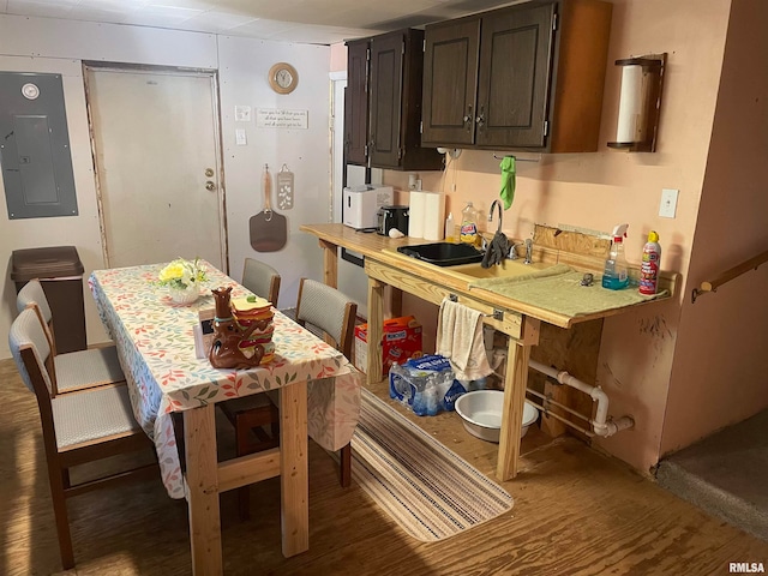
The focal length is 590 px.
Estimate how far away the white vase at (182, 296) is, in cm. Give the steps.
Edges: (169, 296), (200, 293)
True size ≈ 12.6 cm
Apparent size = √((200 - 169)² + (296 - 293)²) = 31 px
Distance from the camera = focal length · true size / apparent size = 590 · 12.6 / 31 = 239.8 cm
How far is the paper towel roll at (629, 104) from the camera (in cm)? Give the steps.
Edges: (633, 65), (627, 143)
True size ≈ 30.5 cm
Apparent size = √((633 - 627)² + (143 - 65)²) = 78 px
Distance from the camera = focal length · true size / apparent size = 590 · 30.5 / 78 = 230.7 cm
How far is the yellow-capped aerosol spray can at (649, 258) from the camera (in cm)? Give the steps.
Edges: (654, 230), (647, 295)
True size ≈ 25.6 cm
Apparent size = √((654 - 647)² + (295 - 230)²) = 65 px
Distance from the camera = focal length · true size / apparent size = 590 · 25.6 / 65 = 232.4 cm
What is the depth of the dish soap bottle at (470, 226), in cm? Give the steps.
Edges: (470, 202), (468, 243)
True size ≈ 22.9 cm
Apparent size = √((470 - 468)² + (243 - 202)²) = 41 px
Distance from the camera = focal length · true size / apparent size = 590 · 22.9 / 41 = 329.5 cm
